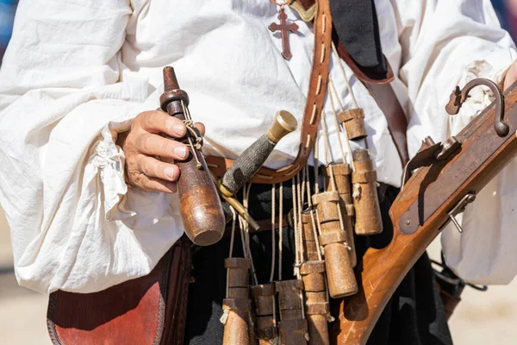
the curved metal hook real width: 2.2 in.
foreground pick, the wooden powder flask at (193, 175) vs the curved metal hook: The wooden powder flask.
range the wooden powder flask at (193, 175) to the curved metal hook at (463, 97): 13.6 in.
